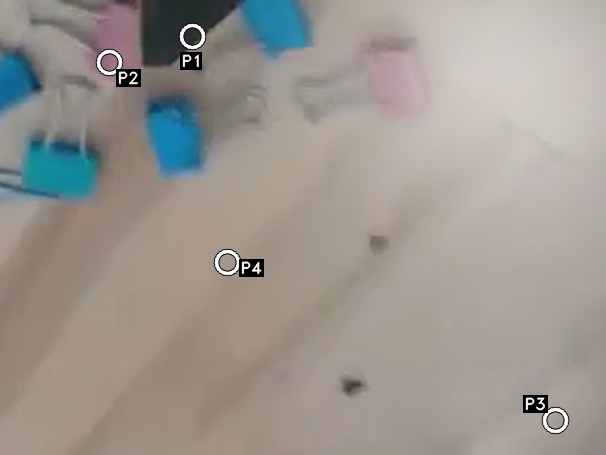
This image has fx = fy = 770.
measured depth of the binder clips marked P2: 144 millimeters
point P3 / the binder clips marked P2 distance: 155 millimeters
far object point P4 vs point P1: point P4
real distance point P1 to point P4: 93 millimeters
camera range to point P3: 226 millimeters
